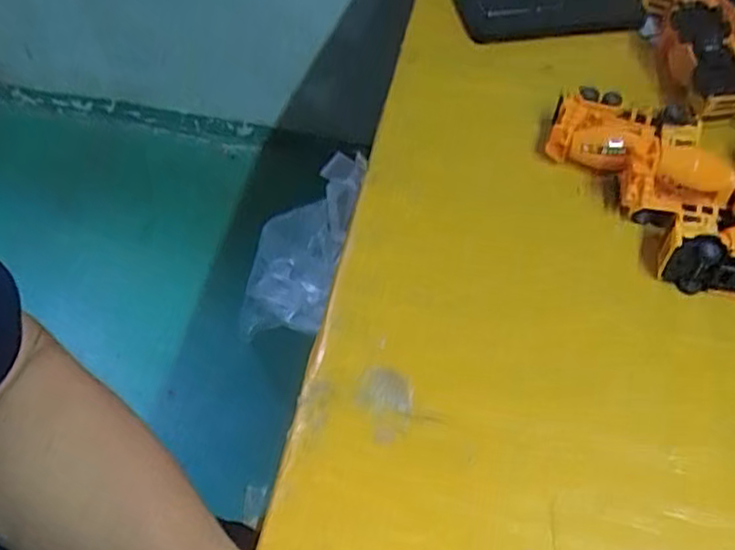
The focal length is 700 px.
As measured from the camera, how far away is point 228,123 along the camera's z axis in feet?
4.92

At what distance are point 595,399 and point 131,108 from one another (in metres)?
1.38

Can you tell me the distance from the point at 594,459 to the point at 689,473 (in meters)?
0.05

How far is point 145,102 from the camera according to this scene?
153.5 cm

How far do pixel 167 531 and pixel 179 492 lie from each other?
0.03 metres

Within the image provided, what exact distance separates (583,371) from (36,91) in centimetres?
149.4

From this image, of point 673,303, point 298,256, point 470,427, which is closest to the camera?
point 470,427

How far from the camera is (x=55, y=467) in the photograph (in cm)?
33.8

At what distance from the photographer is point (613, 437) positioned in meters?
0.40

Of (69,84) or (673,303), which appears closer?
(673,303)

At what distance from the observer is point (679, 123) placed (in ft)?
1.70

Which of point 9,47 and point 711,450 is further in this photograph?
point 9,47

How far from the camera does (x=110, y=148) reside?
5.203ft

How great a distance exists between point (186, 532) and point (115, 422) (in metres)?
0.08

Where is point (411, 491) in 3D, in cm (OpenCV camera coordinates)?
(2.4, 11.8, 37.9)

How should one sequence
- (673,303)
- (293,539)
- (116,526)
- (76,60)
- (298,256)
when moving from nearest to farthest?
1. (116,526)
2. (293,539)
3. (673,303)
4. (298,256)
5. (76,60)

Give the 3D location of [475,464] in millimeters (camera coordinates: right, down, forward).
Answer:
(60, 106, 388)

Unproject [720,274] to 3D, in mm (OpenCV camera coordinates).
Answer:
(231, -1, 455)

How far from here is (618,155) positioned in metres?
0.52

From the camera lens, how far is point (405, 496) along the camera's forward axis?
0.38 m

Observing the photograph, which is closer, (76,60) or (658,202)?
(658,202)

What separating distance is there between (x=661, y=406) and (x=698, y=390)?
2.9 cm

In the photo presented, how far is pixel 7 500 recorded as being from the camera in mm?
350
